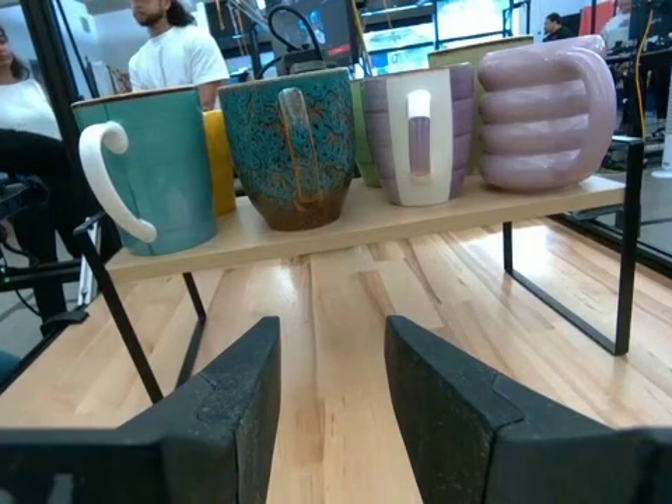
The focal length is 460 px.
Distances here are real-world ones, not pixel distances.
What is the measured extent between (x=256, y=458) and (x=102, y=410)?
407 mm

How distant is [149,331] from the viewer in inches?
21.61

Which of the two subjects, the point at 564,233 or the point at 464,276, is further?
the point at 564,233

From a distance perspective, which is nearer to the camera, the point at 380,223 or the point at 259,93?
the point at 259,93

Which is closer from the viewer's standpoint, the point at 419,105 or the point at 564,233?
the point at 419,105

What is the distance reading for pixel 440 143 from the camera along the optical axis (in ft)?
1.14

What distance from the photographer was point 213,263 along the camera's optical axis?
0.34 metres

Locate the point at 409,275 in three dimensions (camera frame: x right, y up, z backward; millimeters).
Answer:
(96, -31, -610)

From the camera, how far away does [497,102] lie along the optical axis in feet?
1.15

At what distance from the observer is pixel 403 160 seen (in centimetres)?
35.1

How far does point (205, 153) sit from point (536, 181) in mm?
258

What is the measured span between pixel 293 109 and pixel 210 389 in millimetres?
261

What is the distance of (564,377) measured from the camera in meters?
0.38

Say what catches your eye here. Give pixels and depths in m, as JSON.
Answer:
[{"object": "shelf", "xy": [438, 217], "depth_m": 0.347}]

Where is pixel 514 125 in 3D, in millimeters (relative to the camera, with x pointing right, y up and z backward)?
(133, 95, -351)

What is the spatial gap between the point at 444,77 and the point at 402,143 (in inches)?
2.11

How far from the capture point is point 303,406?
15.05 inches

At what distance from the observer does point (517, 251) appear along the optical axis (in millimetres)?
640
